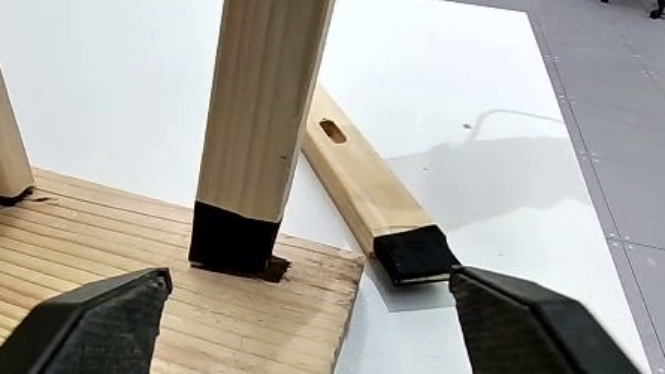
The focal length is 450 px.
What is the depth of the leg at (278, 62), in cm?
16.6
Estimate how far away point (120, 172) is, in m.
0.291
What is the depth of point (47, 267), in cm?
20.0
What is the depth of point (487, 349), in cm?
8.1
